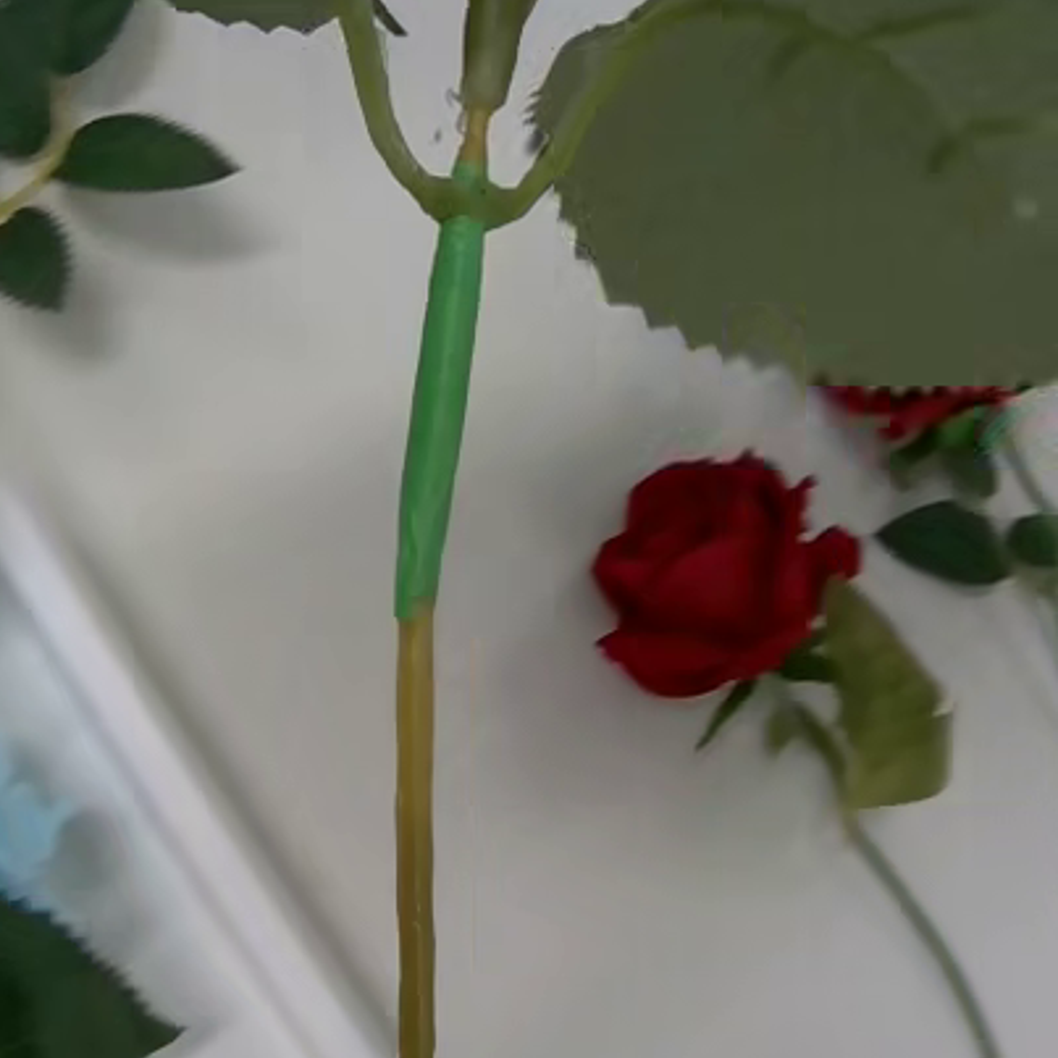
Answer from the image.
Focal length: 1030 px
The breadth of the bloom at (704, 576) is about 9.0 centimetres.
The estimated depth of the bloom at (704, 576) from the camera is 32.3 centimetres.
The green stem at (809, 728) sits 38.8 centimetres from the camera.
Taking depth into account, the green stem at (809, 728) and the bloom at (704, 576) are 10.2 centimetres apart.
